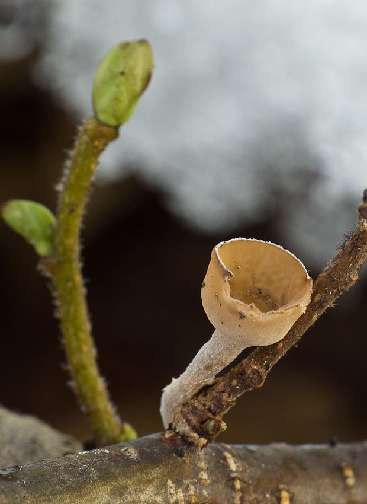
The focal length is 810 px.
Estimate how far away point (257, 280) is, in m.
0.058
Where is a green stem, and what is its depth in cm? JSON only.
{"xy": [76, 288], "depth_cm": 7.1}
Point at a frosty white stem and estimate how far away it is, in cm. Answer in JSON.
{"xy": [198, 373], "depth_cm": 5.8}
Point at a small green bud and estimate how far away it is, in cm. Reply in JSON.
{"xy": [121, 81], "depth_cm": 6.4}
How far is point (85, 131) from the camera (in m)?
0.067
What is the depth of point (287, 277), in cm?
5.7
